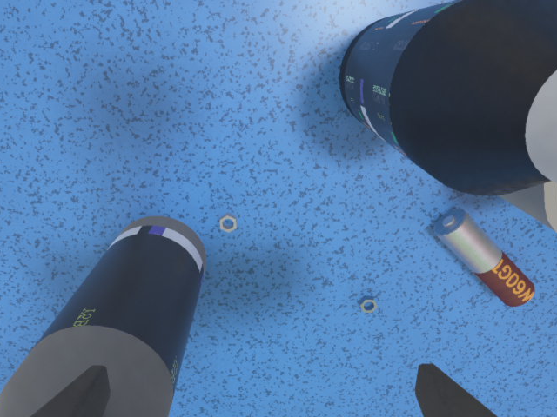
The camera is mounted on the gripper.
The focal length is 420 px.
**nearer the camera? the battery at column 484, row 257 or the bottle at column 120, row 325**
The bottle.

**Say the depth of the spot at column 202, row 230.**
Approx. 25.7 centimeters.

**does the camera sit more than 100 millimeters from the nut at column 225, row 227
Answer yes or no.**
Yes.

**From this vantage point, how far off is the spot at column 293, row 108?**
Approx. 23.3 centimeters.

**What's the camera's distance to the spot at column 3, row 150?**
Approx. 23.5 centimeters.

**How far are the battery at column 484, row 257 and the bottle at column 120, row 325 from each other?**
Approx. 19.9 centimeters.

